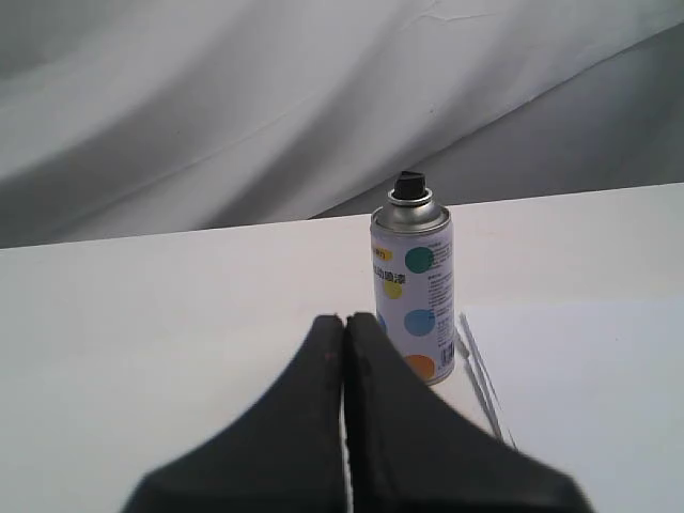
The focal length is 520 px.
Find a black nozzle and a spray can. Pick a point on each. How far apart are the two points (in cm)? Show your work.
Black nozzle: at (409, 186), depth ≈ 35.8 cm
Spray can: at (412, 230), depth ≈ 35.2 cm
Difference across the image ≈ 3.0 cm
Depth difference = 35.8 - 35.2 = 0.6 cm
Distance = √(difference across the image² + depth difference²) = √(3.0² + 0.6²) = 3.1 cm
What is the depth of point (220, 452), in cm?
6.9
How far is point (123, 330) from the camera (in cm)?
51.4
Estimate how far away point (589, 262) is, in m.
0.541
